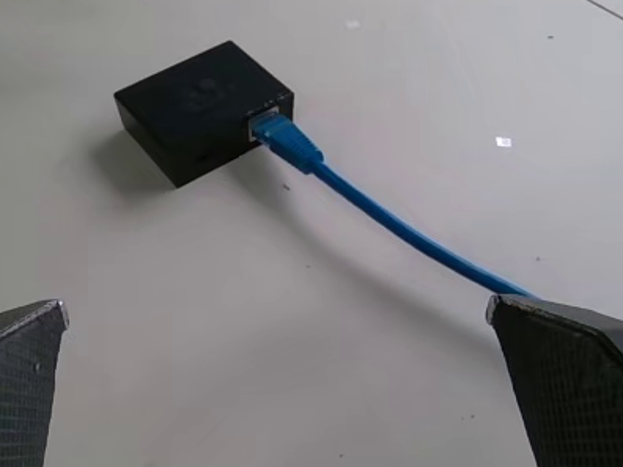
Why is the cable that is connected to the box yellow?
The cable connected to the box is blue, not yellow.
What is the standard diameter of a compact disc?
A standard compact disc is 120 millimetres in diameter.
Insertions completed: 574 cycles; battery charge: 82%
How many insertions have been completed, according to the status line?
574 cycles
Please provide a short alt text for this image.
Blue cable plugged into black box
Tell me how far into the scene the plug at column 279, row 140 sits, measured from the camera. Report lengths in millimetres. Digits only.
218
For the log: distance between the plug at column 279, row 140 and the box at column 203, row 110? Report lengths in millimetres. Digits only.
30
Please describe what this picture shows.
A small black box with a blue cable plugged into it rests on a pale, lightly speckled surface, with dark gripper fingers visible at the lower left and lower right edges.
